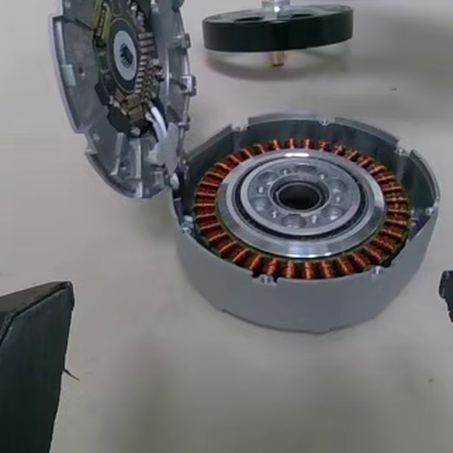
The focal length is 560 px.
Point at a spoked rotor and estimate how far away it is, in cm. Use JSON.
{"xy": [279, 28], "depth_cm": 25.8}
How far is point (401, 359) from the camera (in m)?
0.158
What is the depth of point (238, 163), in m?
0.195
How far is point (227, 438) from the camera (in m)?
0.142
